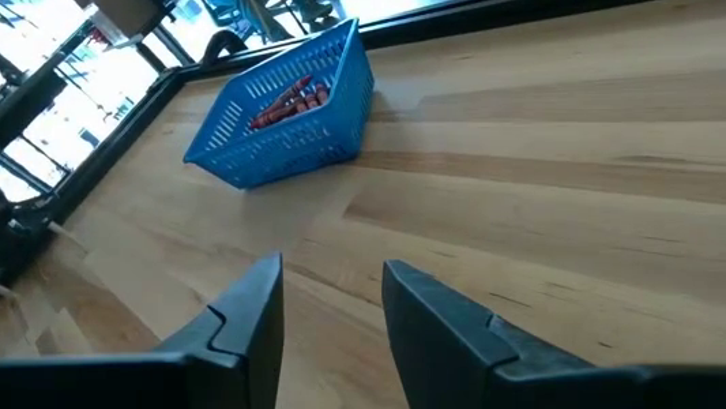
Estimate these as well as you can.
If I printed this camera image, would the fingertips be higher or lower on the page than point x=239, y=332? Higher
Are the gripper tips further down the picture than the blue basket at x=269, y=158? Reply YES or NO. YES
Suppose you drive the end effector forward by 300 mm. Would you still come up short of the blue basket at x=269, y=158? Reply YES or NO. NO
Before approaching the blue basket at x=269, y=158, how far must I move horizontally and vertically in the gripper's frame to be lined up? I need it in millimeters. Left by 37 mm and down by 37 mm
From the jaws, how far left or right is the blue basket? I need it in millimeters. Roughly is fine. Left by 37 mm
